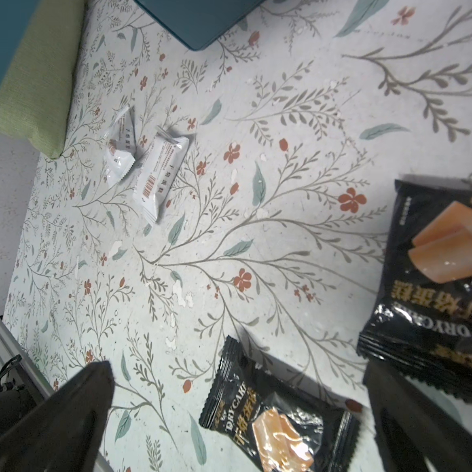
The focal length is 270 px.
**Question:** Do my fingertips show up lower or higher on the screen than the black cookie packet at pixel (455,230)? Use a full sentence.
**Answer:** In the shot, the fingertips appear lower than the black cookie packet at pixel (455,230).

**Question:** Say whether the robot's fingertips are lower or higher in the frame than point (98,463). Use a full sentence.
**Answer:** The robot's fingertips are higher in the frame.

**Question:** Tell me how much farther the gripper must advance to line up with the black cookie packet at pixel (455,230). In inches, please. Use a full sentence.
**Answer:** The gripper's remaining advance to be level with the black cookie packet at pixel (455,230) is 1.5 inches.

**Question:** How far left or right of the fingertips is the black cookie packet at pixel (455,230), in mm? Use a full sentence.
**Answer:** Compared with the fingertips, the black cookie packet at pixel (455,230) sits off to the side by 90 millimeters right.

